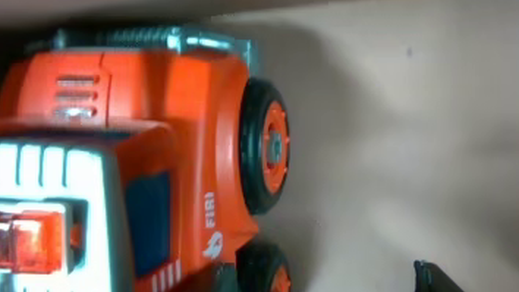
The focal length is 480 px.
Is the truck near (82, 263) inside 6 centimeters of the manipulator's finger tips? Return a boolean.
true

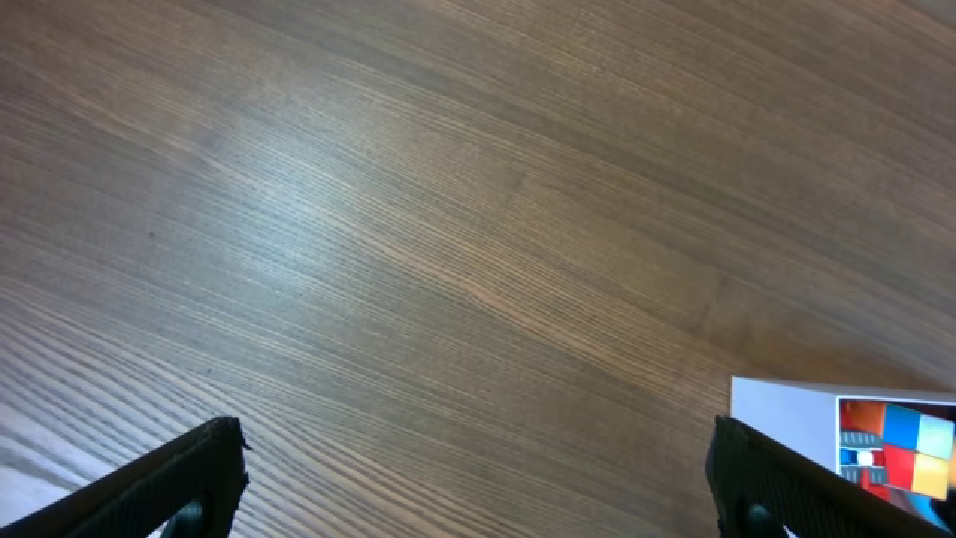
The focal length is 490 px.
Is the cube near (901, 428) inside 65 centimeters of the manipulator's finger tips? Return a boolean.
true

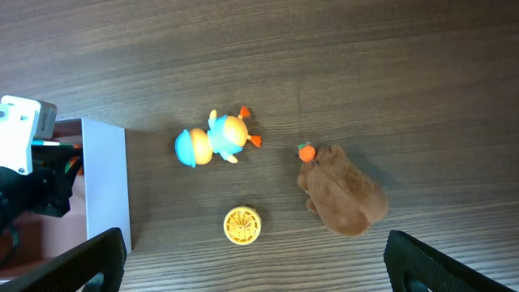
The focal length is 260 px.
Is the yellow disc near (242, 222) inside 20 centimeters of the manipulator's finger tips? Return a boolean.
false

